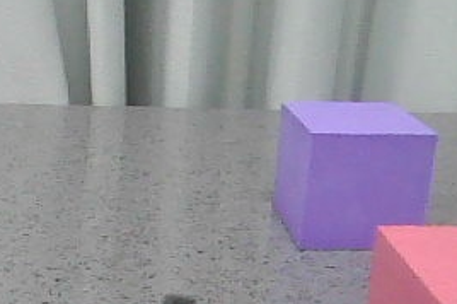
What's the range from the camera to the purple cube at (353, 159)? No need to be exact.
0.39 metres.
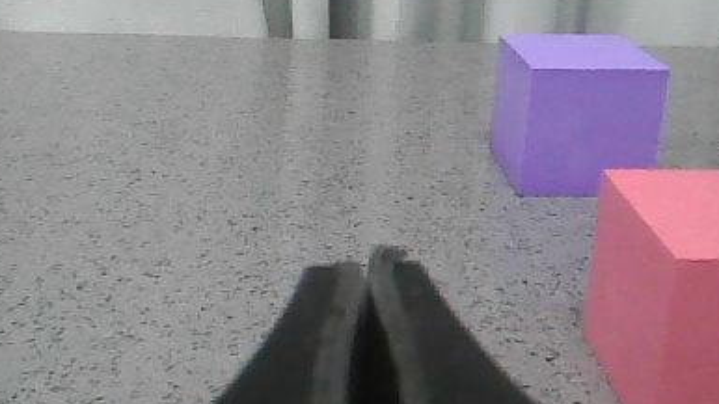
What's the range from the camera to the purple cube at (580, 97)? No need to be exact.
0.39 metres.
